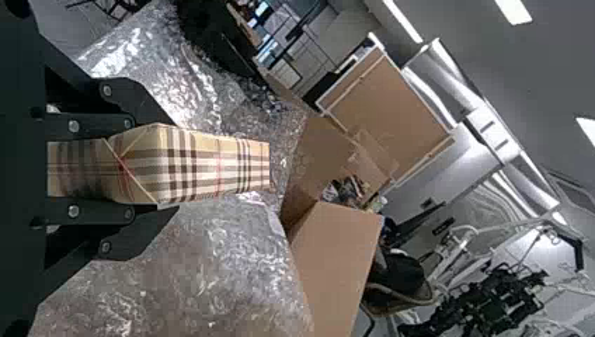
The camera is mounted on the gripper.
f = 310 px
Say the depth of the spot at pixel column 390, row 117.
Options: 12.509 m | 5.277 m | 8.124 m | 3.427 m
3.427 m
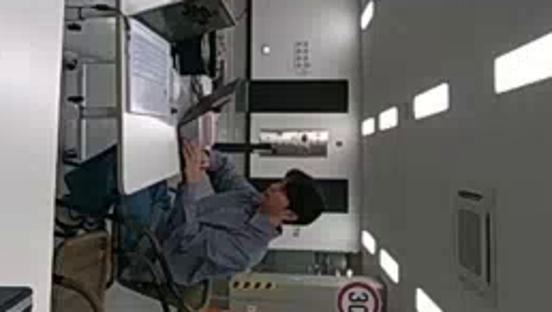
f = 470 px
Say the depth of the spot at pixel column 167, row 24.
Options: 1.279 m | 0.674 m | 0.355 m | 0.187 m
1.279 m
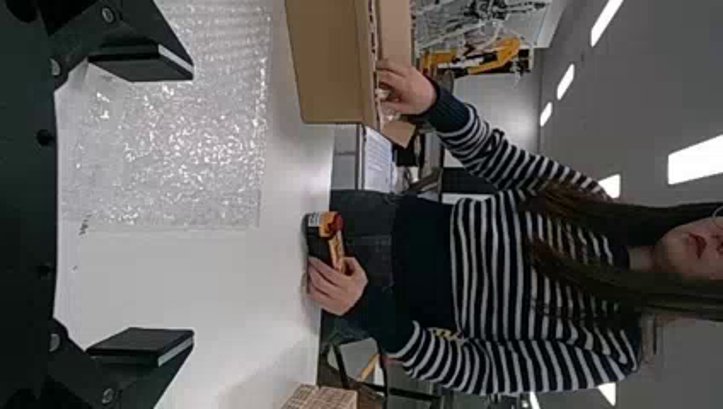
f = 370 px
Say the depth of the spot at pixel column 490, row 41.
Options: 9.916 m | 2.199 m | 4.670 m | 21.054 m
4.670 m
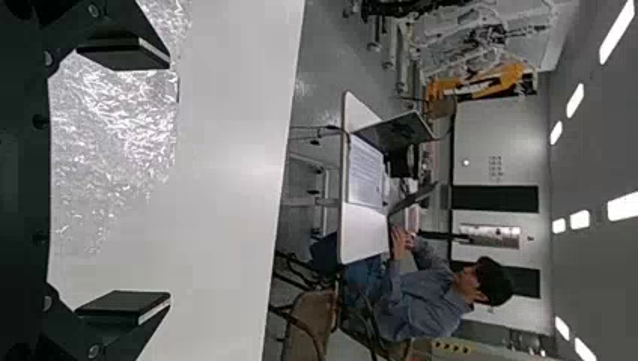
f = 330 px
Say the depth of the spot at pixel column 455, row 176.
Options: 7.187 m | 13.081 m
7.187 m
